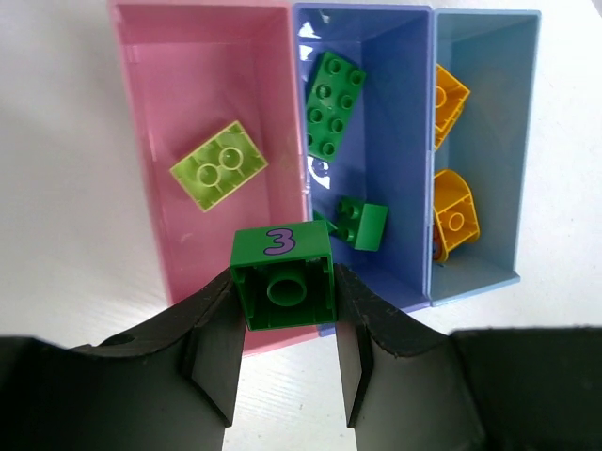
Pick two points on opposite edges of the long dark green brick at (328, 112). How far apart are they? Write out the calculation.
Actual span: about 6.5 cm
Opposite edges: (316, 158), (344, 58)
Span in pixels = sqrt((344 - 316)^2 + (158 - 58)^2) = 104 px
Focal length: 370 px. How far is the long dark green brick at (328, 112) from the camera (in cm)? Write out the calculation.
Depth = focal length * actual span / span in pixels = 370 * 6.5 / 104 = 23.1 cm
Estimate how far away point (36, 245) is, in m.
0.211
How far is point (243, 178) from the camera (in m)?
0.219
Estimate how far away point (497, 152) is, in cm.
24.7
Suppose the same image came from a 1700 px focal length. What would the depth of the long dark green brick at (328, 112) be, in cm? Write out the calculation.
Depth = focal length * actual span / span in pixels = 1700 * 6.5 / 104 = 106.2 cm
